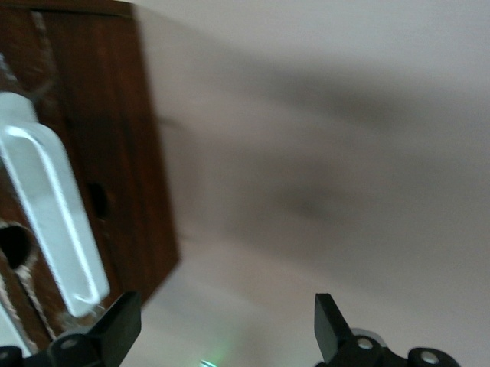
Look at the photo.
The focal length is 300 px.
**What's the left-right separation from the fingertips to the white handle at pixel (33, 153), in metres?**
The side offset from the fingertips to the white handle at pixel (33, 153) works out to 0.152 m to the left.

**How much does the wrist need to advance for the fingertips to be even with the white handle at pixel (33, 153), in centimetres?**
Counting only the direction the gripper points, the white handle at pixel (33, 153) is ahead of the jaw tips by 7.7 cm.

